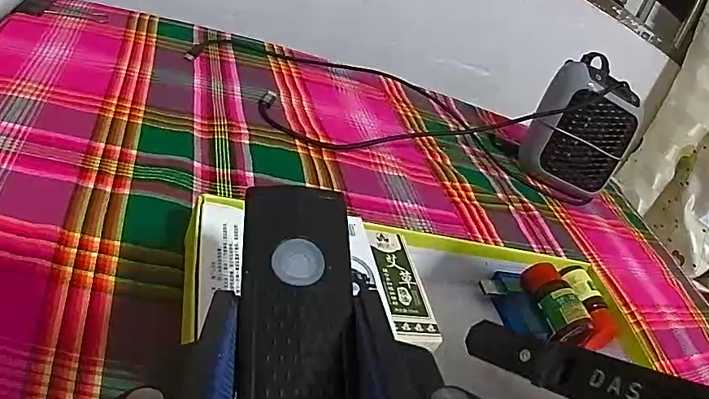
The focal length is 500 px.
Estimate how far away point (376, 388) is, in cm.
8.5
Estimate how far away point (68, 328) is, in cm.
18.8
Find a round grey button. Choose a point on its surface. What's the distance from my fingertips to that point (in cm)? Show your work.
Where the fingertips would meet: at (294, 304), depth ≈ 13.1 cm
Round grey button: at (299, 261), depth ≈ 12.0 cm
Forward = object depth − fingertip depth = 12.0 − 13.1 = -1.1 cm
Right of the fingertips ≈ 0.1 cm
Down from the fingertips ≈ -1.4 cm
Straight-line distance = √(forward² + right² + down²) = √((-1.1)² + 0.1² + (-1.4)²) = 1.8 cm
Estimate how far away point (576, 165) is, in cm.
46.6
